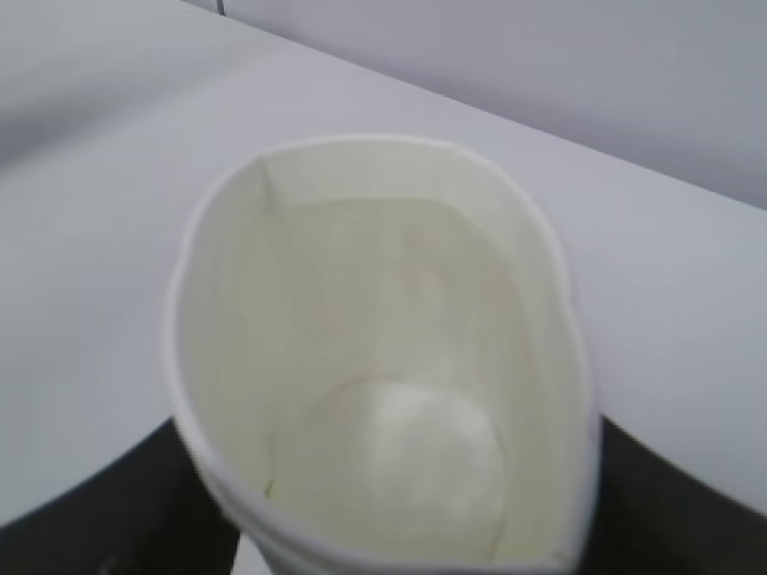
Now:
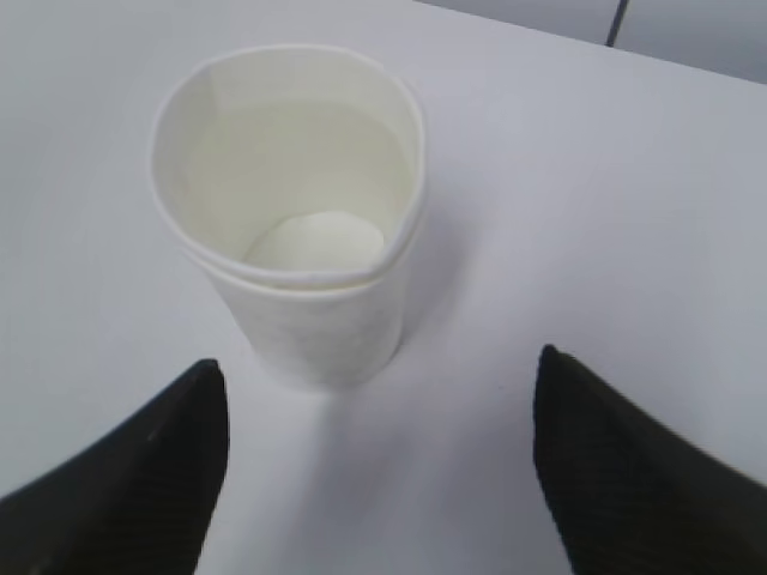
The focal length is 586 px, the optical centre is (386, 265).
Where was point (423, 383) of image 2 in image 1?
out of view
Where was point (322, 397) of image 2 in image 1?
out of view
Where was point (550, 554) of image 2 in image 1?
out of view
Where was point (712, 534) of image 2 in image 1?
on the gripper
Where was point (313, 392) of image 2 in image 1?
out of view
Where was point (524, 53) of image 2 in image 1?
[744, 237]
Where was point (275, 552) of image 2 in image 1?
out of view
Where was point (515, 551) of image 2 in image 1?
out of view
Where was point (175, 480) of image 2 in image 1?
on the gripper
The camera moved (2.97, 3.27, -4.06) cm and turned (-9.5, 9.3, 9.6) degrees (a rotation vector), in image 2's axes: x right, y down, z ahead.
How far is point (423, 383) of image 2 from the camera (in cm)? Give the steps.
Same point in image 1: out of view, so can't triangulate
Depth ≈ 19.9 cm
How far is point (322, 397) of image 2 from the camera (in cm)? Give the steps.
Same point in image 1: out of view, so can't triangulate
Depth ≈ 19.7 cm
